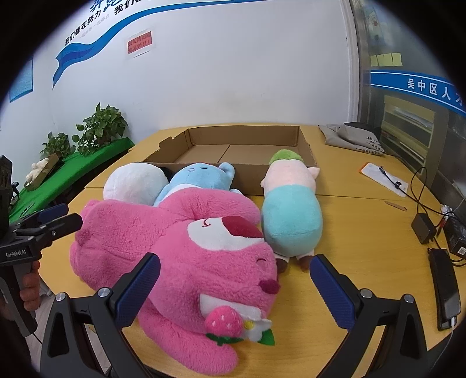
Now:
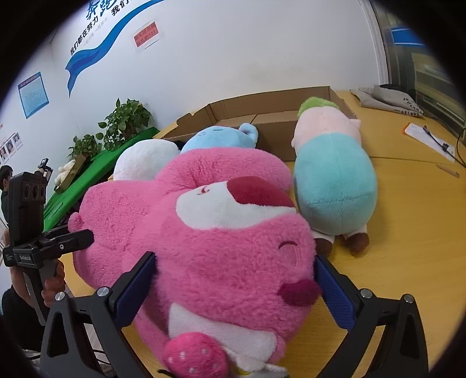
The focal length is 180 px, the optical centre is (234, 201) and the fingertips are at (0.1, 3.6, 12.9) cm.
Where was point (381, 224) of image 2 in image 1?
[327, 249]
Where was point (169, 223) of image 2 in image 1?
[187, 244]
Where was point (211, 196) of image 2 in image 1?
[213, 229]
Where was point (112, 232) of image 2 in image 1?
[130, 246]
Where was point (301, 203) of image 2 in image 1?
[266, 234]
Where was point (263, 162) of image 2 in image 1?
[242, 204]
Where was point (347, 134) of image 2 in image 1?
[305, 185]
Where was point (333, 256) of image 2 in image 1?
[288, 271]
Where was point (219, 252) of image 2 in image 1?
[226, 263]
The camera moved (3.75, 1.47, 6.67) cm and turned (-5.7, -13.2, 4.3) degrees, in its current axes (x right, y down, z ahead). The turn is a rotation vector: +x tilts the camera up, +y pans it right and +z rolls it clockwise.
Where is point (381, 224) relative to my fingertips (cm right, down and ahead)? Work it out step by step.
Match in image 1: (327, 249)
Lens distortion: too large to triangulate
Depth by eye ≈ 16.8 cm
Right of the camera ≈ 18.5 cm
Down from the camera ≈ 2.9 cm
From the fingertips = (right, down, depth) - fingertips = (18.5, 2.9, 16.8) - (0.1, 3.6, 12.9) = (18.4, -0.7, 3.9) cm
Between the fingers? no
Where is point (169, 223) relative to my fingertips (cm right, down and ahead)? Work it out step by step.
Match in image 1: (187, 244)
Lens distortion: small
Corrected for the turn = (187, 244) rotated by (5.7, 13.2, -4.3) degrees = (232, 226)
Disparity in x = 232 - 169 = 63 px
Pixels from centre = 232 - 234 = -2 px
Depth = (focal length × move right - pixels from centre × move ahead) / disparity = (180 × 3.75 - (-2) × 6.67) / 63 = (675 - (-13.34)) / 63 = 688.34 / 63 = 10.9 cm
Right of the camera ≈ -4.1 cm
Down from the camera ≈ 1.4 cm
From the fingertips = (right, down, depth) - fingertips = (-4.1, 1.4, 10.9) - (0.1, 3.6, 12.9) = (-4.2, -2.2, -2.0) cm
Between the fingers? no
